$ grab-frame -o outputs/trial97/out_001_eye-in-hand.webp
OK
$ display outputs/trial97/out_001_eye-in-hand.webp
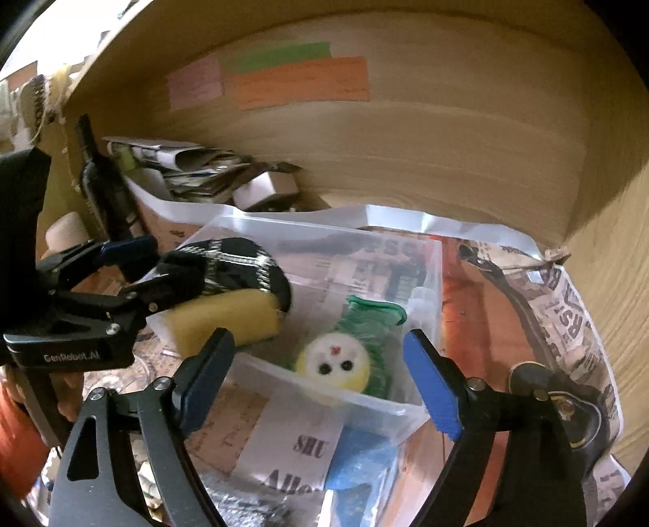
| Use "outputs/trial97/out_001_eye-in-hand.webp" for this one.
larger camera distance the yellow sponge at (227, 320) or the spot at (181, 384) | yellow sponge at (227, 320) |
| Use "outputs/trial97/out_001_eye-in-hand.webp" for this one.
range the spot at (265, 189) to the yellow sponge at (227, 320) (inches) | 8.9 |
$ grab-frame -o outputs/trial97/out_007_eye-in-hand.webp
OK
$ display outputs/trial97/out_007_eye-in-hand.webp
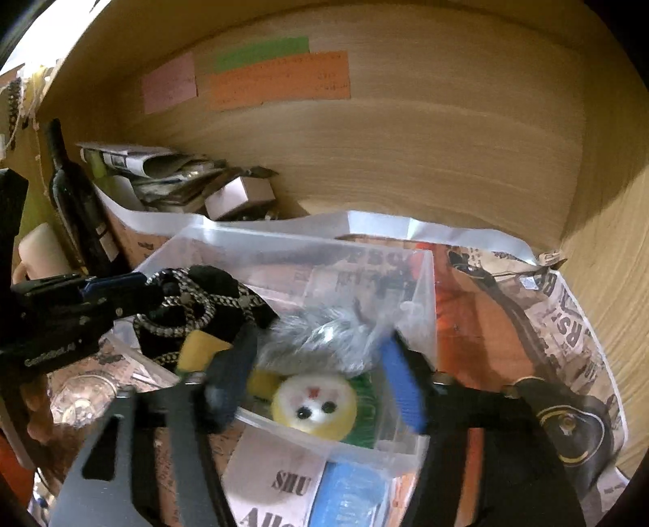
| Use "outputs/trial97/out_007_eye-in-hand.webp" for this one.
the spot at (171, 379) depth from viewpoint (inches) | 4.4 |
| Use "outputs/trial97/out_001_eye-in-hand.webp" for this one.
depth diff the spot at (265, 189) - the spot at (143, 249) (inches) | 5.8 |
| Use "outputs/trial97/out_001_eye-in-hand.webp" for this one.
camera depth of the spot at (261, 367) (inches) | 5.2 |
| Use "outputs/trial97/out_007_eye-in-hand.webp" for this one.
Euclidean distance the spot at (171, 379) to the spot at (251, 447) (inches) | 3.1 |
